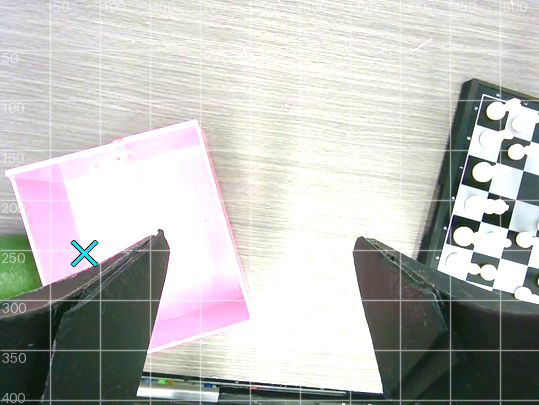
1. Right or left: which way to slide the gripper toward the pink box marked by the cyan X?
left
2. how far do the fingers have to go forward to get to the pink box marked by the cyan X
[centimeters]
8.9
